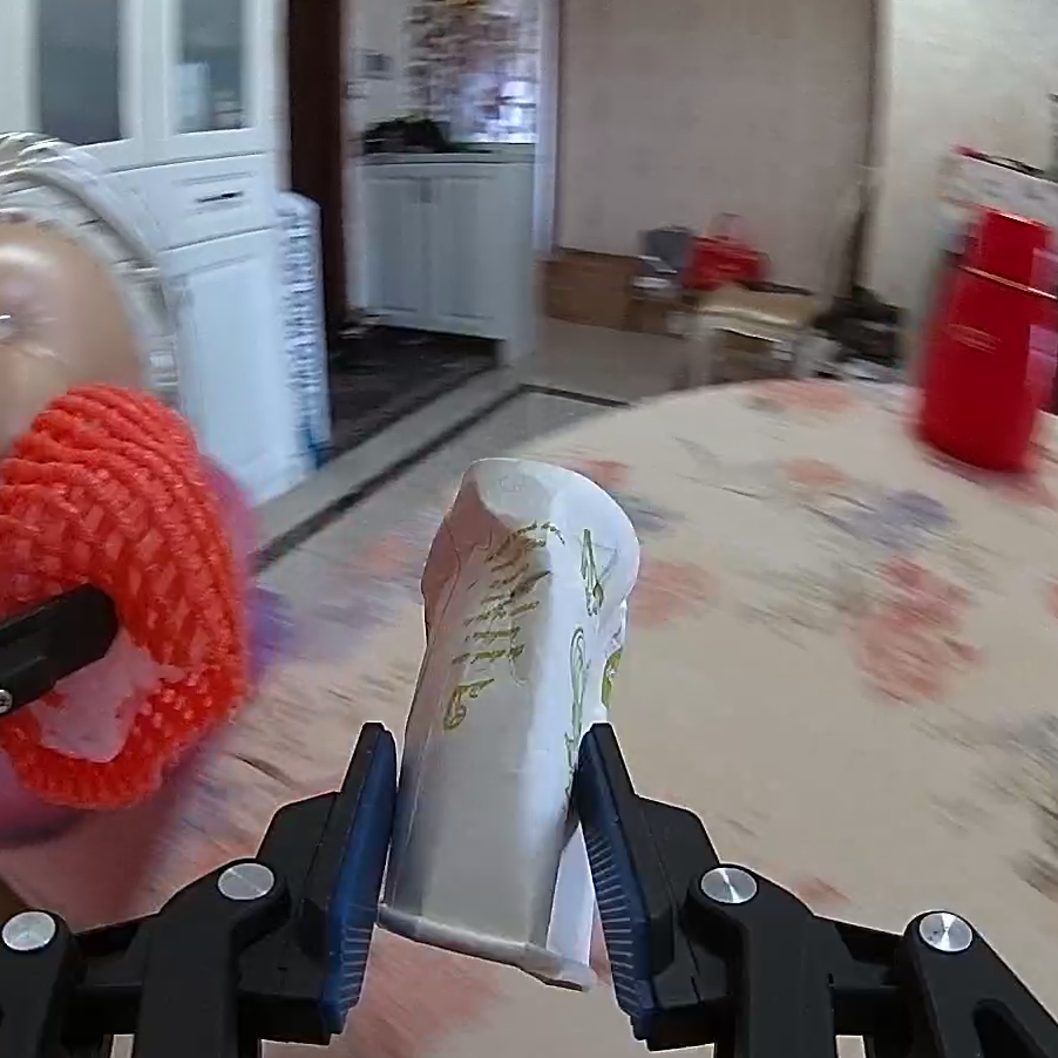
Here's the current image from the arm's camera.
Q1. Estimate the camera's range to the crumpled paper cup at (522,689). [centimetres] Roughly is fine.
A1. Around 11cm.

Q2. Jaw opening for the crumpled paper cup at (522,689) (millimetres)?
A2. Around 28mm.

